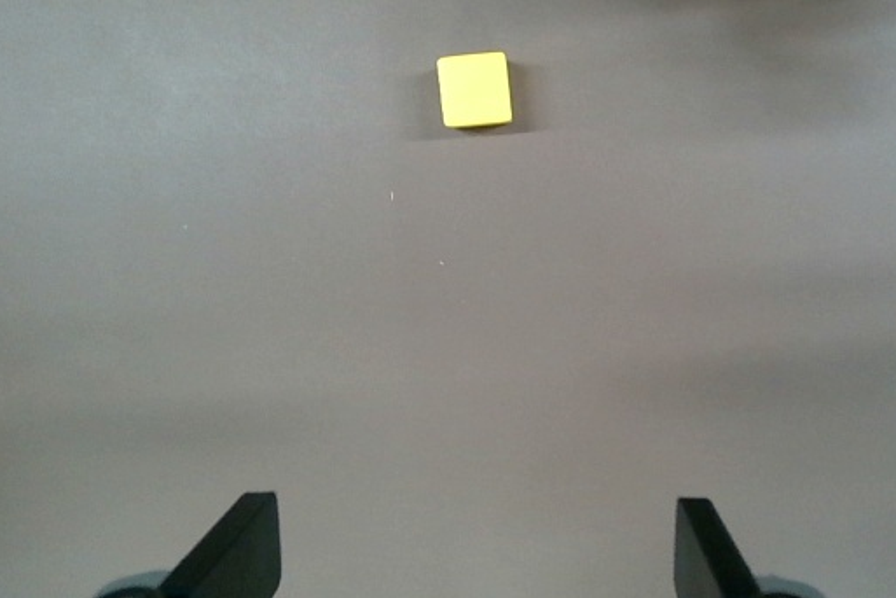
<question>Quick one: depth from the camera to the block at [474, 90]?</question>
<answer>0.490 m</answer>
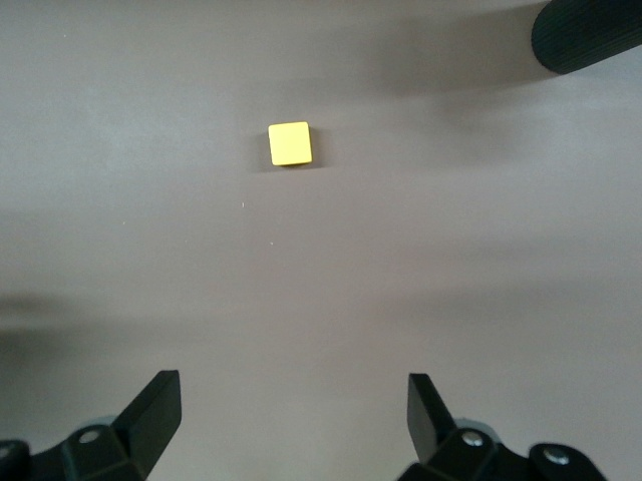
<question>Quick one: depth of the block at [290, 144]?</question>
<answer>0.487 m</answer>
